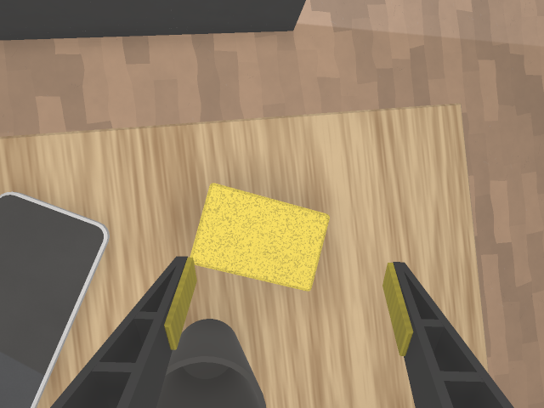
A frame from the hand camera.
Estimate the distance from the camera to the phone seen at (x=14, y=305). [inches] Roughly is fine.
Approximately 10 in.
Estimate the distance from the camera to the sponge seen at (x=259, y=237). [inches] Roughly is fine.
Approximately 10 in.
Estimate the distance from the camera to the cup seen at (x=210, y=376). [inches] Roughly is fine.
Approximately 11 in.
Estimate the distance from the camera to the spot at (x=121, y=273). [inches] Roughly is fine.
Approximately 11 in.
